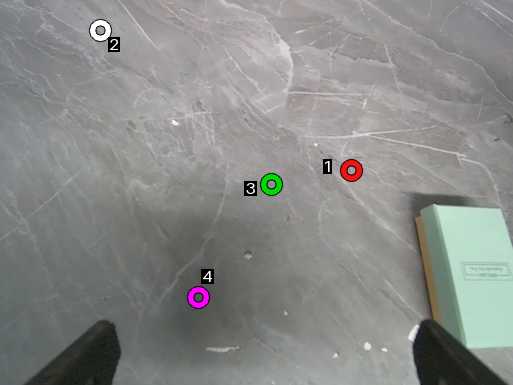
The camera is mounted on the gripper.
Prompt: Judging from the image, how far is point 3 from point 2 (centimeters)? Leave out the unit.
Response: 17.9

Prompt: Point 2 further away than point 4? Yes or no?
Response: Yes.

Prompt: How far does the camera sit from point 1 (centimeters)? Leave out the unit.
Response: 23.1

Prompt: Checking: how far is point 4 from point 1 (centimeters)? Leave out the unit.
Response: 13.5

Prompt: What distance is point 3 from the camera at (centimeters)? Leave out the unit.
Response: 22.0

